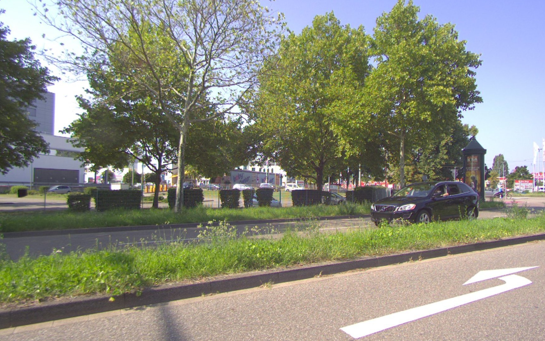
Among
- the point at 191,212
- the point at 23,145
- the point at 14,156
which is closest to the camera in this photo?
the point at 191,212

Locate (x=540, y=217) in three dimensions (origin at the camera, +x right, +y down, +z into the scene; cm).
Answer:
(844, 141, 974)

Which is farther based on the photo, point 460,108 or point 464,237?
point 460,108

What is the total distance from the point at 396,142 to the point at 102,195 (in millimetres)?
21332

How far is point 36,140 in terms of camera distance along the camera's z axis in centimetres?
1888

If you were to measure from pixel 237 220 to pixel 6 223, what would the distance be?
24.5ft

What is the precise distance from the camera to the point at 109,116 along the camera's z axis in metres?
18.1

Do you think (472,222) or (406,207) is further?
(406,207)

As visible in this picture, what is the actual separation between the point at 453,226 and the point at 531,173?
86983 mm

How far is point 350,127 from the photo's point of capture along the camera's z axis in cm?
1969

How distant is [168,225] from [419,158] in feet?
253

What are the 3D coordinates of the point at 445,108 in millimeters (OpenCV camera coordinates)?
(10126, -3457, 18221)

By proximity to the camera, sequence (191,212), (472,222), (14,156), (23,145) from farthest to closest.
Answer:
1. (14,156)
2. (23,145)
3. (191,212)
4. (472,222)

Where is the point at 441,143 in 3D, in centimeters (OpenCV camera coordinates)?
(3895, -604, 7169)

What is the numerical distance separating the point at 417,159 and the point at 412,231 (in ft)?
251

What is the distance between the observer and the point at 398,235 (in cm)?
640

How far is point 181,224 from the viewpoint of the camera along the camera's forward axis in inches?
453

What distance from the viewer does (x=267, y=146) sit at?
23.6m

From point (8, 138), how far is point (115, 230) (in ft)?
45.3

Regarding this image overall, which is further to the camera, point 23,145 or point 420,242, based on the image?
point 23,145

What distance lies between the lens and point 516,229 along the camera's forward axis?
27.5 ft

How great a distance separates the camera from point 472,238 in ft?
23.0

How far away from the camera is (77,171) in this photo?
6732 centimetres
